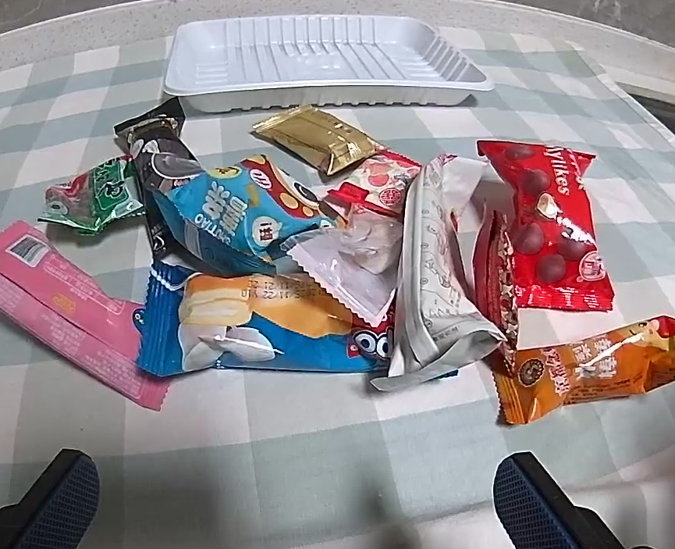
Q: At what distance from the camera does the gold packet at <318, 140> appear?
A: about 35.7 cm
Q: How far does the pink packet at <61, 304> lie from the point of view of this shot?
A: about 22.1 cm
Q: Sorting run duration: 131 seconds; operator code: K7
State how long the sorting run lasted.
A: 131 seconds
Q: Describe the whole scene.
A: A collection of colourful wrapped snack packets is piled on a checked tablecloth. An empty ribbed plastic tray sits behind them, and two dark gripper fingers show at the bottom corners.
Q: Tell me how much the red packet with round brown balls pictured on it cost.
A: I can't tell its cost from the photo.
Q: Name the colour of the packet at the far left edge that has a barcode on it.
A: Pink
